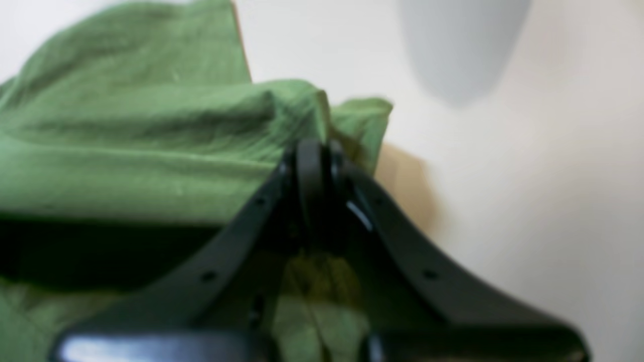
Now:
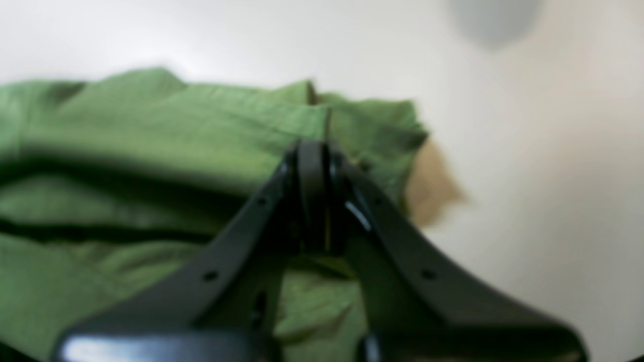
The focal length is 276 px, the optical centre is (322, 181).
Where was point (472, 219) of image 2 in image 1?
hidden
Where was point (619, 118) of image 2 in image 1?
[583, 177]
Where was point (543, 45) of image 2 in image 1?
[508, 96]
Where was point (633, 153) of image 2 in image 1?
[597, 214]
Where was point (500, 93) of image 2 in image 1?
[464, 146]
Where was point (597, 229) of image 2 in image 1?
[560, 298]
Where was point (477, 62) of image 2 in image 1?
[441, 111]
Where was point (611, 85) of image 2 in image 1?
[575, 141]
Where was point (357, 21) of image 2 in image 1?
[318, 63]
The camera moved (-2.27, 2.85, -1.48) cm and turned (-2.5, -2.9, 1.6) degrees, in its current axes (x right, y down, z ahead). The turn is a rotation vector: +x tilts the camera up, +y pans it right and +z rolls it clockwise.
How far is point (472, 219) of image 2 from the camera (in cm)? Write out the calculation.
Match in image 1: hidden, so can't triangulate
Depth by eye ≈ 17.6 cm
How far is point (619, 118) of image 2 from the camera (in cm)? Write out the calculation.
Match in image 1: (583, 177)
Lens distortion: small
Without the rotation = (583, 177) rotated by (2.5, 2.9, -1.6) degrees = (611, 157)
Parallax in y = 157 - 118 = 39 px
Pixels from centre = 157 - 181 = -24 px
Depth = (focal length * move down - pixels from centre * move ahead) / parallax = (276 * 2.85 - (-24) * (-1.48)) / 39 = (786.6 - 35.52) / 39 = 751.08 / 39 = 19.3 cm
